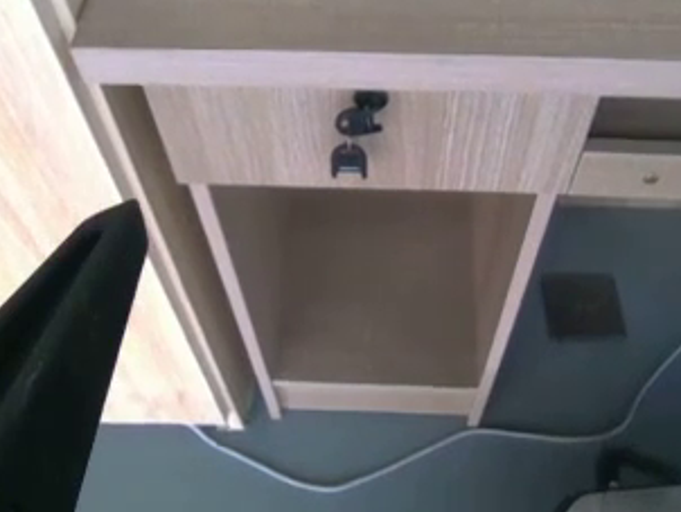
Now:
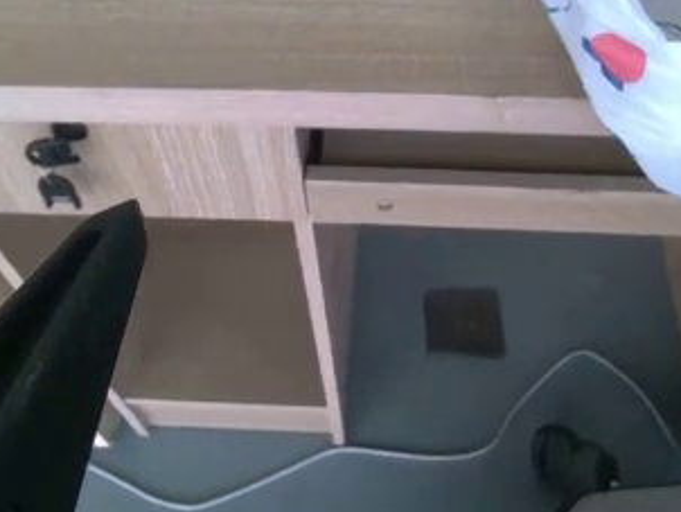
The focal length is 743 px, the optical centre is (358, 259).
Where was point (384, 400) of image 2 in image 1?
[517, 382]
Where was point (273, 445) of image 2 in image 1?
[409, 427]
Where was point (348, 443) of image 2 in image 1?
[482, 425]
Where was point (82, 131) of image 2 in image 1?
[383, 100]
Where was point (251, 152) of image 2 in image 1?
[545, 122]
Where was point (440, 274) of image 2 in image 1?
[558, 258]
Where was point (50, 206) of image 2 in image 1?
[331, 176]
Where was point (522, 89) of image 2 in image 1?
out of view
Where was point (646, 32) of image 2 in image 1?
out of view
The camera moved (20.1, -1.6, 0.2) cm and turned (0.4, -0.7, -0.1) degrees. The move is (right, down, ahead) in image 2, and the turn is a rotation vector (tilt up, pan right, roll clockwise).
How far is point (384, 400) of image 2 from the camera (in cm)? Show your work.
In image 1: (517, 382)
Lens distortion: small
With the camera's turn undone = (517, 382) rotated by (-0.4, 0.7, 0.1) degrees = (526, 388)
Disparity in x = 526 − 384 = 142 px
Pixels from centre = 526 − 358 = 168 px
Depth = (focal length × move right − pixels from centre × move ahead) / disparity = (743 × 20.1 − 168 × 0.2) / 142 = (14934.3 − 33.6) / 142 = 14900.7 / 142 = 104.9 cm
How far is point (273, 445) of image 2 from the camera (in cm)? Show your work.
In image 1: (409, 427)
Lens distortion: small
With the camera's turn undone = (409, 427) rotated by (-0.4, 0.7, 0.1) degrees = (418, 433)
Disparity in x = 418 − 273 = 145 px
Pixels from centre = 418 − 358 = 60 px
Depth = (focal length × move right − pixels from centre × move ahead) / disparity = (743 × 20.1 − 60 × 0.2) / 145 = (14934.3 − 12) / 145 = 14922.3 / 145 = 102.9 cm
